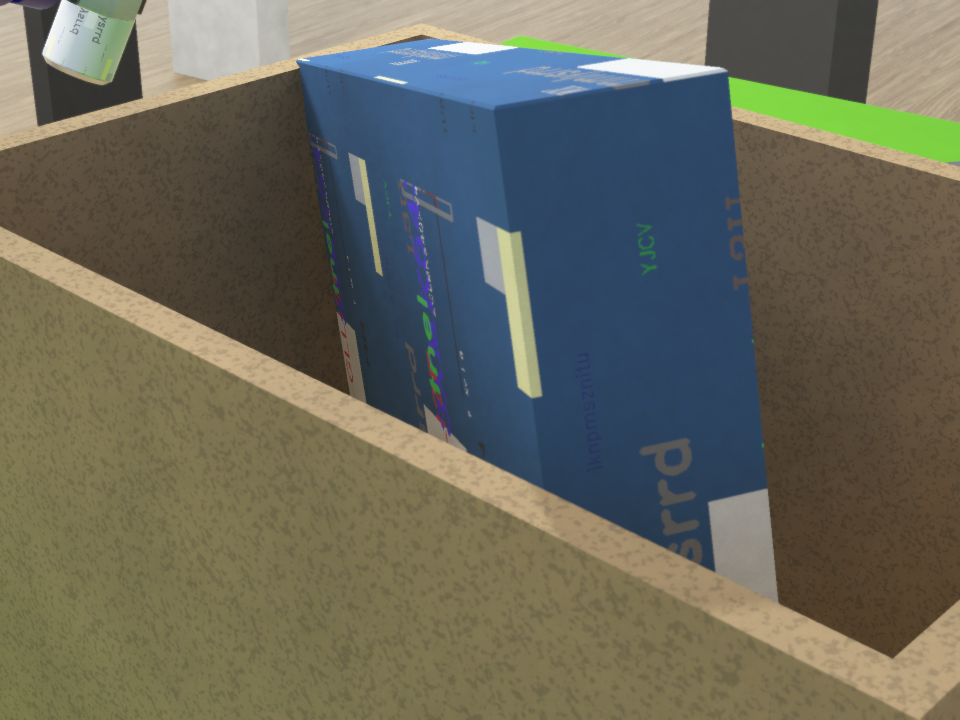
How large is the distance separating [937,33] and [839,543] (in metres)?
4.139

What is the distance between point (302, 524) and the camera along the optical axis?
1.281ft

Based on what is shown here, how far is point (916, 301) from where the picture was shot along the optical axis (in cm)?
53.9

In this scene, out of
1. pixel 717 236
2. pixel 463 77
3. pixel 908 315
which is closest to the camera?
pixel 717 236

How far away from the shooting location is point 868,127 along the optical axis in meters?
1.239

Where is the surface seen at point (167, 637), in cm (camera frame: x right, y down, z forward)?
(-9.0, 8.0, 45.9)

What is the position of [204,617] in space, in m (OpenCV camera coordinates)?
(-0.076, 0.071, 0.440)

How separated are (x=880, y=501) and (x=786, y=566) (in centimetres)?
5.7

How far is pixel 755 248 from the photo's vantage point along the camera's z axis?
1.899ft

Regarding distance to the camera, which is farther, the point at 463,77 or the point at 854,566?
the point at 854,566

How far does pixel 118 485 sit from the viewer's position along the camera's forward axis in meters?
0.449

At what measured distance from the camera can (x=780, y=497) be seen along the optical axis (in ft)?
2.001

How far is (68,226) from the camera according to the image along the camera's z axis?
0.560 meters

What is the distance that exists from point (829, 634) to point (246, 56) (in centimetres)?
371.9

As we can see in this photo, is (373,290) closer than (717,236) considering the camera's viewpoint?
No

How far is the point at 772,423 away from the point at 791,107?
28.81 inches

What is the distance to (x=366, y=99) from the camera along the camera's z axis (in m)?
0.495
